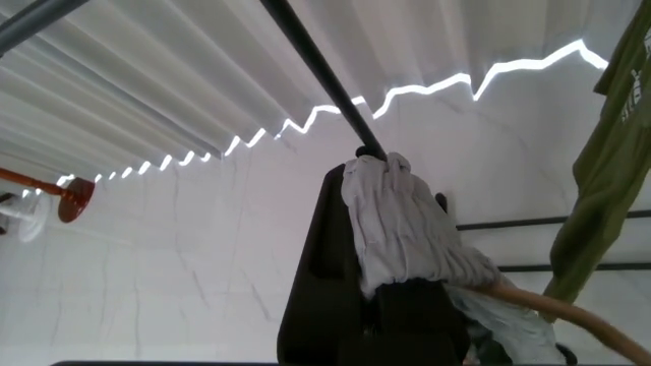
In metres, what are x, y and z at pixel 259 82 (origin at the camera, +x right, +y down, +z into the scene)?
(-0.270, -0.434, 1.371)

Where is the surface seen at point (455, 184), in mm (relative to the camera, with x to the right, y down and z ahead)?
(483, -7, 1214)

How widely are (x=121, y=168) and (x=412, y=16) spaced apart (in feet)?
6.440

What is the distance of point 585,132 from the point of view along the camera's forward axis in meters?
1.070

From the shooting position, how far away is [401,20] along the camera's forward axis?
106.6cm

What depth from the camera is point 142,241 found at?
1856mm

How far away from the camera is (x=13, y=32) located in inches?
13.11

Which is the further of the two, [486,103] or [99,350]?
[99,350]

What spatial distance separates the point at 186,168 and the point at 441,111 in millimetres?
1451

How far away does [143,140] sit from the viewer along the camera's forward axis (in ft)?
5.787

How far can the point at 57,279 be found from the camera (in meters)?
2.075

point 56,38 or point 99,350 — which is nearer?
point 56,38

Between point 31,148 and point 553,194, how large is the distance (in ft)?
8.344

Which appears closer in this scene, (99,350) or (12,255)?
(99,350)

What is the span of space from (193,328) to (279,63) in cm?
122.2

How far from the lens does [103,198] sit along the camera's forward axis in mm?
2218

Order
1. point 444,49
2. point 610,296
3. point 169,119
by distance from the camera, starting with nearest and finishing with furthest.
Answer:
point 610,296 → point 444,49 → point 169,119

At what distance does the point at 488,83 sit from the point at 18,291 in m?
3.106

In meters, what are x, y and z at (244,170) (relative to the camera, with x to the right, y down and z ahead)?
(-0.420, -0.085, 1.730)

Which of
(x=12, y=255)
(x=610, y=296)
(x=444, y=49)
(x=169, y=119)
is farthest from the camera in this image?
(x=12, y=255)

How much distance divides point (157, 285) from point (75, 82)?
1008 millimetres

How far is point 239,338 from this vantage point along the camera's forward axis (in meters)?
1.360

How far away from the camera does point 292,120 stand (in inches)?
63.30
